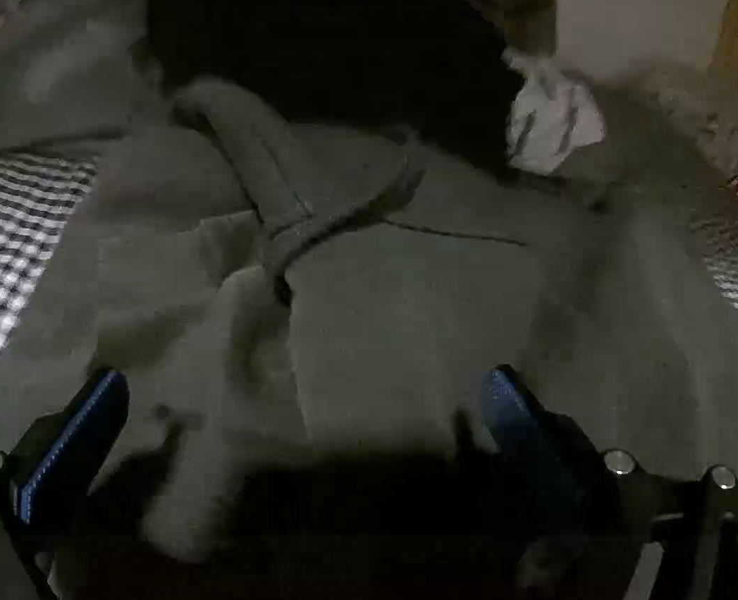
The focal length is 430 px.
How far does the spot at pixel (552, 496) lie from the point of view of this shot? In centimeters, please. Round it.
About 8 cm.

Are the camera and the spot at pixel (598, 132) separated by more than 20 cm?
Yes.

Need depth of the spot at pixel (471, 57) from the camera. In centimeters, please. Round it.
35 cm or so.

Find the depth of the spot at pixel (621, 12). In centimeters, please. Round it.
That's 80 cm.

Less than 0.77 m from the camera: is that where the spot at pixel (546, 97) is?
Yes.

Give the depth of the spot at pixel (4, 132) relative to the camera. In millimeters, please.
Somewhere near 261 mm.

